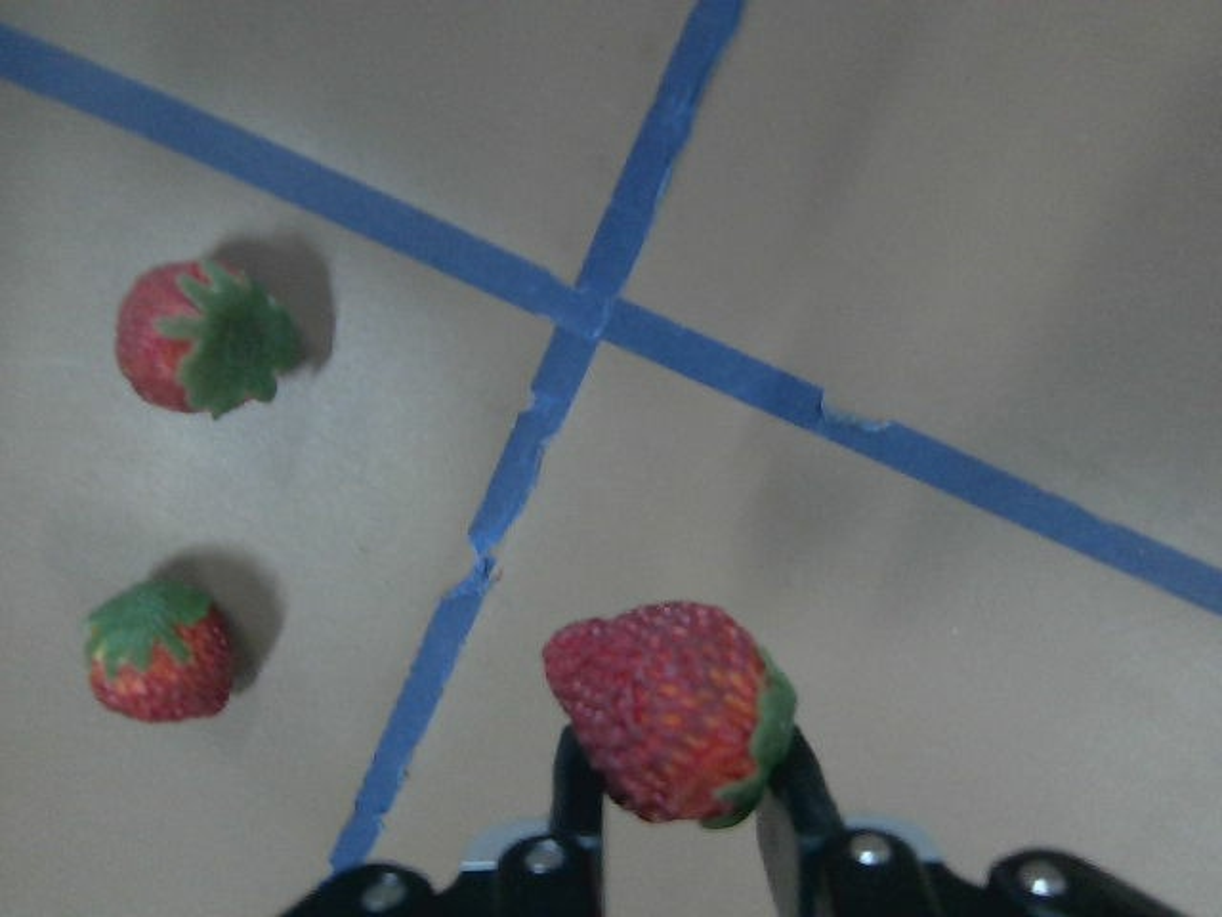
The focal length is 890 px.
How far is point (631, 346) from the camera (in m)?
0.189
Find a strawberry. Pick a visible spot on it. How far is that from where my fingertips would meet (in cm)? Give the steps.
Where the fingertips would meet: pixel (681, 781), depth ≈ 16.0 cm
Strawberry: pixel (676, 705), depth ≈ 12.1 cm
Forward = object depth − fingertip depth = 12.1 − 16.0 = -3.9 cm
Right of the fingertips ≈ -0.4 cm
Down from the fingertips ≈ -2.5 cm
Straight-line distance = √(forward² + right² + down²) = √((-3.9)² + (-0.4)² + (-2.5)²) = 4.6 cm
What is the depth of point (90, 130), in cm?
17.8
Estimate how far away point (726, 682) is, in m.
0.124
